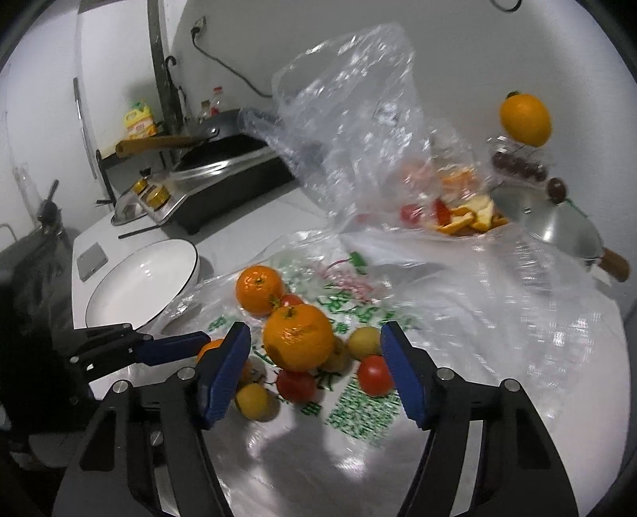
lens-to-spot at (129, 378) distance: 6 in
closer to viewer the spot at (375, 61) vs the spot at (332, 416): the spot at (332, 416)
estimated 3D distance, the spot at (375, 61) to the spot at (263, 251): 10 in
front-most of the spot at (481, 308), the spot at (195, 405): the spot at (195, 405)
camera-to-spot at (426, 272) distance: 6 in
